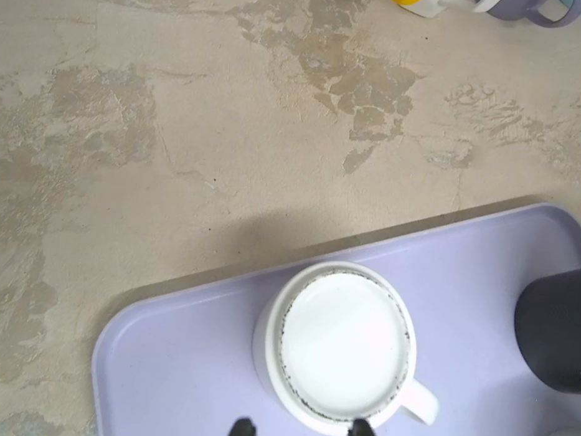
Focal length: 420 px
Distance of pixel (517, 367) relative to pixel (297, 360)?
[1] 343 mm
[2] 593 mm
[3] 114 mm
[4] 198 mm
[4] 198 mm
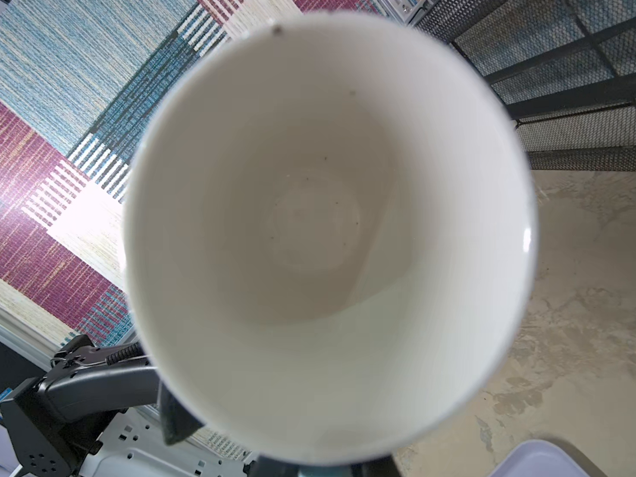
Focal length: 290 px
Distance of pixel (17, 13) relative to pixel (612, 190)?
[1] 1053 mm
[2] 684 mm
[1] 1053 mm
